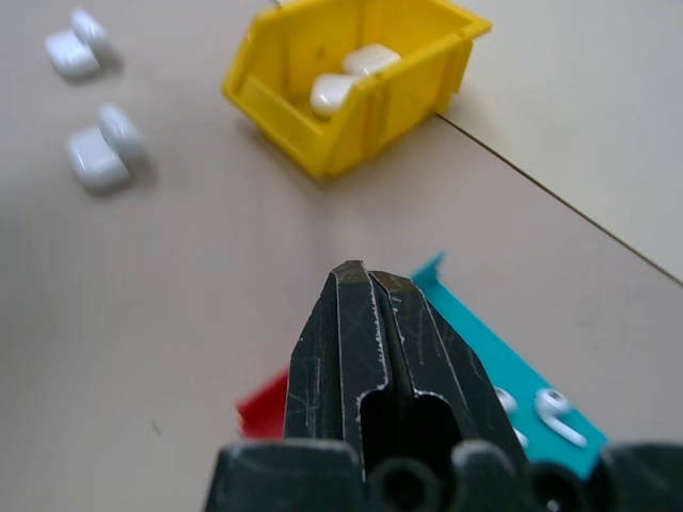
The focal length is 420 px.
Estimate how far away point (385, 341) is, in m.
0.066
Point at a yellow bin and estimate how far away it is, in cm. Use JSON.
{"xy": [321, 140], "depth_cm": 26.9}
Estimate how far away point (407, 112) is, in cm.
30.6
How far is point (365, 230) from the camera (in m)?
0.286
